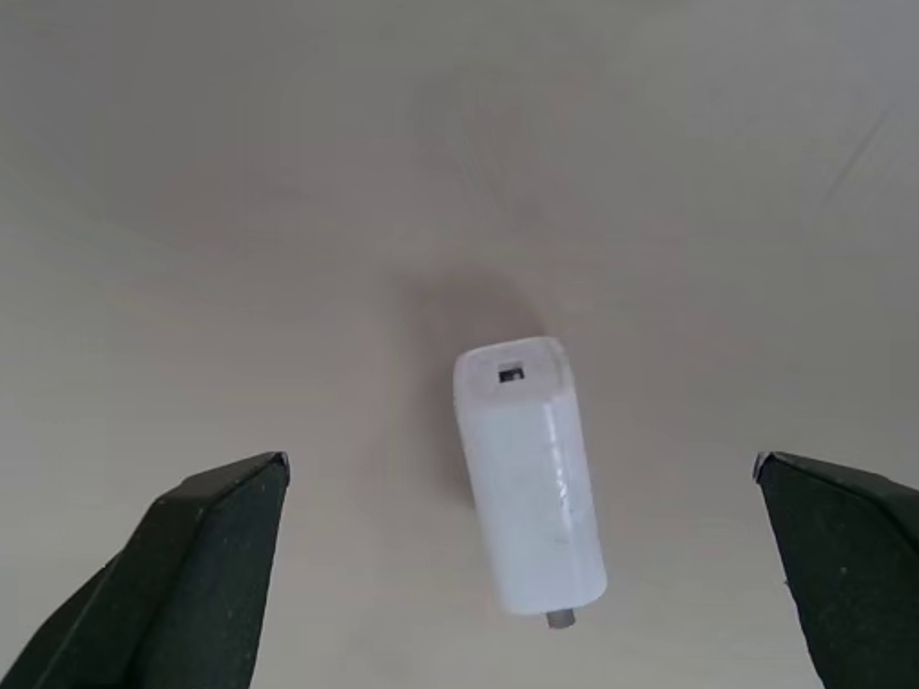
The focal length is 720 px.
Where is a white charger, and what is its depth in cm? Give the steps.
Location: (526, 479)
Edge pixels: (473, 495), (589, 475)
Size in pixels = √((589 - 473)² + (495 - 475)²) = 118 px
Actual size ≈ 2.3 cm
Depth = focal length × actual size / size in pixels = 720 × 2.3 / 118 = 14.0 cm
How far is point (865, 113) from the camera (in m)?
0.13
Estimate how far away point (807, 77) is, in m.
0.13
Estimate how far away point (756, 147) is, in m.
0.13
